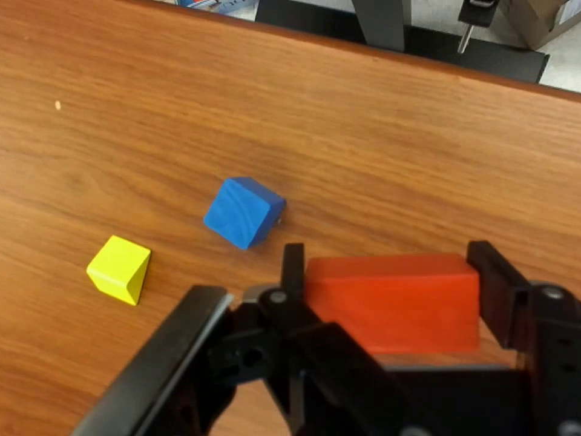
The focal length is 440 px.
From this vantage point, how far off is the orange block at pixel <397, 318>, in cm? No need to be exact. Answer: 15 centimeters.
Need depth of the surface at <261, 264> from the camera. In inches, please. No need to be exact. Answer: 11 inches.
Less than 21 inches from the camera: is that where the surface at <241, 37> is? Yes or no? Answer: Yes.
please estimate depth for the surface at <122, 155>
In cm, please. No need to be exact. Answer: 30 centimeters.
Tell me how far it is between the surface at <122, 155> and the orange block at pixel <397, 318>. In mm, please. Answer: 224 millimeters.
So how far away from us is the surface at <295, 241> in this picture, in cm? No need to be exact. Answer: 28 centimeters.
